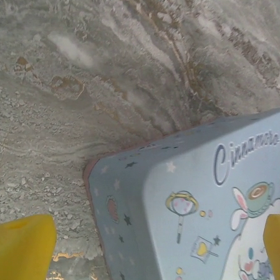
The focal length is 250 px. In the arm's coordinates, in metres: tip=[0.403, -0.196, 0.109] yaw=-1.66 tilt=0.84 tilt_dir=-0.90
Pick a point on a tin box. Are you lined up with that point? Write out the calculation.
Tin box: pixel (215, 191)
Where the gripper would land, going straight down: (74, 198)
Error right in the image ~ 0.055 m
Error up in the image ~ 0.008 m
Image right, in the arm's axes = (cos(yaw), sin(yaw)) = (cos(-1.66), sin(-1.66)) = (-0.089, -0.996)
Image up, in the arm's axes = (-sin(yaw), cos(yaw)) = (0.996, -0.089)
Move = error right * image right + error up * image up = 0.055 * (-0.089, -0.996) + 0.008 * (0.996, -0.089) = (0.003, -0.055) m
Goal = tip + move = (0.403, -0.196) + (0.003, -0.055) = (0.406, -0.251) m
Length of the move = sqrt(0.003**2 + (-0.055)**2) = 0.055 m
Lined up (within 0.02 m)? 0.055 >= 0.02, so no
